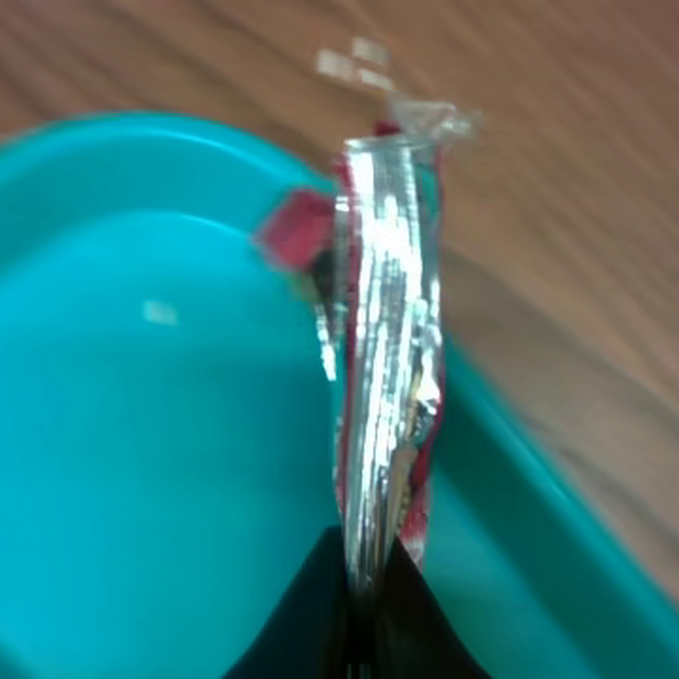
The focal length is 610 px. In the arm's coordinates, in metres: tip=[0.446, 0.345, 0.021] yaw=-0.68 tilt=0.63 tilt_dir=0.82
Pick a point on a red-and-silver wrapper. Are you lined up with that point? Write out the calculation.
Red-and-silver wrapper: at (355, 236)
Spot straight below the gripper: (349, 539)
Offset right in the image ≈ -0.002 m
Offset up in the image ≈ 0.042 m
Image right, in the arm's axes = (cos(yaw), sin(yaw)) = (cos(-0.68), sin(-0.68)) = (0.778, -0.629)
Image up, in the arm's axes = (-sin(yaw), cos(yaw)) = (0.629, 0.778)
Move = offset right × image right + offset up × image up = -0.002 × (0.778, -0.629) + 0.042 × (0.629, 0.778) = (0.025, 0.034) m
Target = tip + move = (0.446, 0.345) + (0.025, 0.034) = (0.471, 0.379) m
Distance to move = √(0.025² + 0.034²) = 0.042 m
Lined up (within 0.02 m)? 0.042 ≥ 0.02, so no
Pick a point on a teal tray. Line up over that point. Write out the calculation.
Teal tray: at (46, 493)
Spot straight below the gripper: (349, 539)
Offset right in the image ≈ -0.060 m
Offset up in the image ≈ 0.008 m
Image right, in the arm's axes = (cos(yaw), sin(yaw)) = (cos(-0.68), sin(-0.68)) = (0.778, -0.629)
Image up, in the arm's axes = (-sin(yaw), cos(yaw)) = (0.629, 0.778)
Move = offset right × image right + offset up × image up = -0.060 × (0.778, -0.629) + 0.008 × (0.629, 0.778) = (-0.042, 0.044) m
Target = tip + move = (0.446, 0.345) + (-0.042, 0.044) = (0.404, 0.389) m
Distance to move = √((-0.042)² + 0.044²) = 0.061 m
Lined up before moving (within 0.02 m)? 0.061 ≥ 0.02, so no
